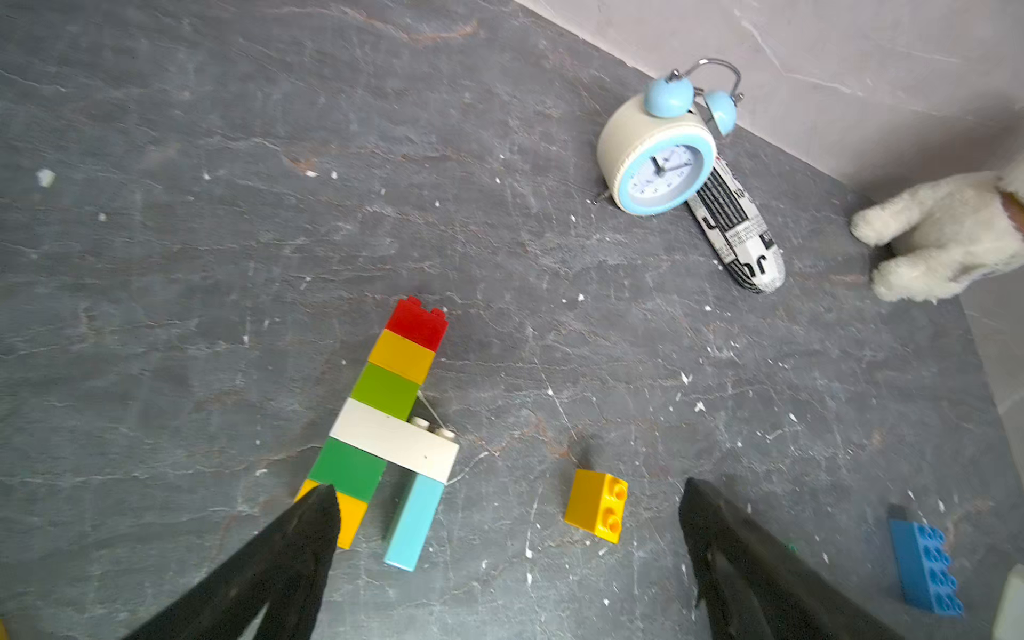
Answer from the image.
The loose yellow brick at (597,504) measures 1.4 in across.
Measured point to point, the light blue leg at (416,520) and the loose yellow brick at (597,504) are 4.0 in apart.
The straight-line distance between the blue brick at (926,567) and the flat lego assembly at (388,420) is 18.1 in.
